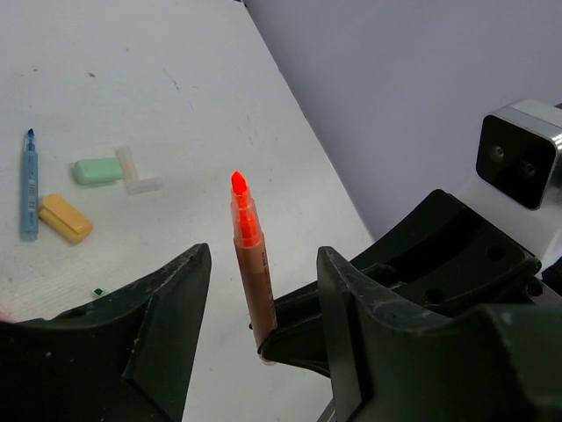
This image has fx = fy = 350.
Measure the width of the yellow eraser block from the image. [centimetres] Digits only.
2.3
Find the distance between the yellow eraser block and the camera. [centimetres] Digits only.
29.3
